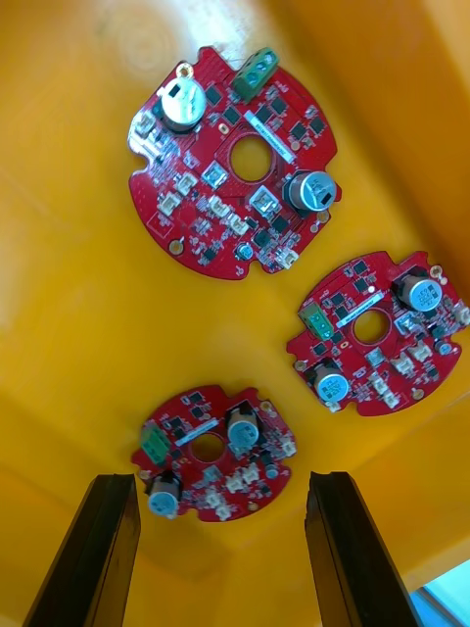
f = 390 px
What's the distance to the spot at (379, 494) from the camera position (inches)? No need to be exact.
About 9 in.

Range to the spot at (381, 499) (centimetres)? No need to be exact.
About 23 cm.

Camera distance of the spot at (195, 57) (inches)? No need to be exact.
About 6 in.

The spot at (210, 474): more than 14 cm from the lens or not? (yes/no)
Yes.

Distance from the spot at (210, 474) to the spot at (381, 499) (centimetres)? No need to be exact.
About 10 cm.

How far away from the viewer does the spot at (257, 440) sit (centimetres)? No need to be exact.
About 22 cm.

